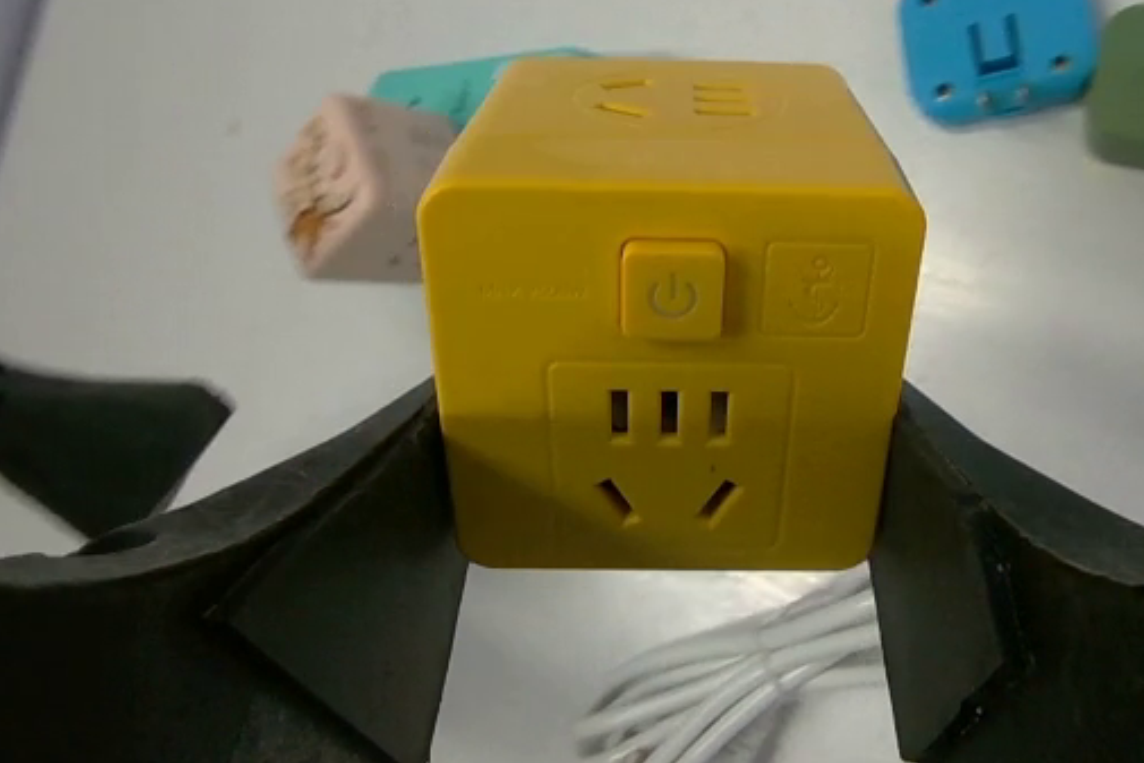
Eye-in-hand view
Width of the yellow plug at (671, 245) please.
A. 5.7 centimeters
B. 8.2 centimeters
A
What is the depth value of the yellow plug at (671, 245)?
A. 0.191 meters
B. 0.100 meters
B
